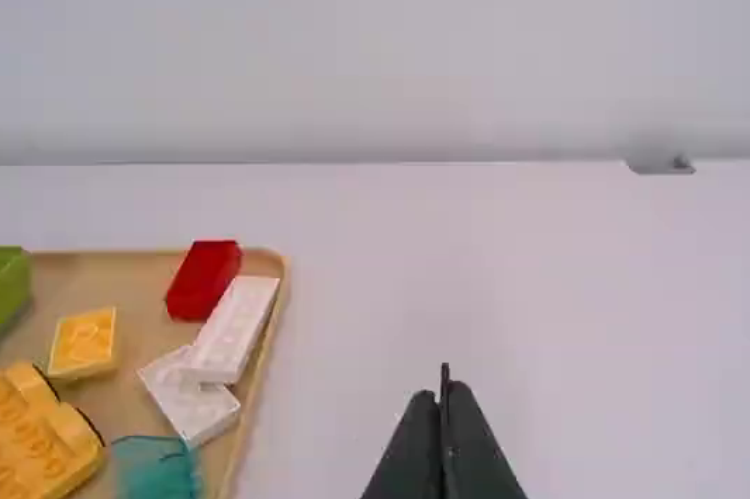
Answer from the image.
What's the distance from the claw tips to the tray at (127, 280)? About 38.7 cm.
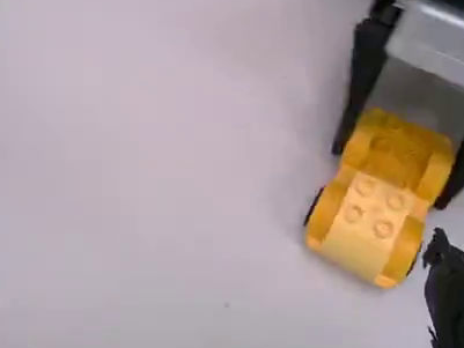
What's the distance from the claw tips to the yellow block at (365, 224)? About 16.4 cm.
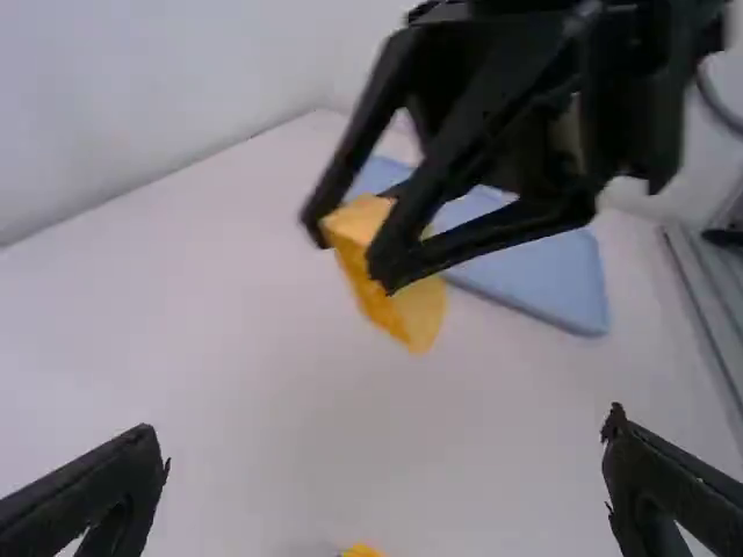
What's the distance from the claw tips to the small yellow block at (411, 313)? About 5.6 cm.
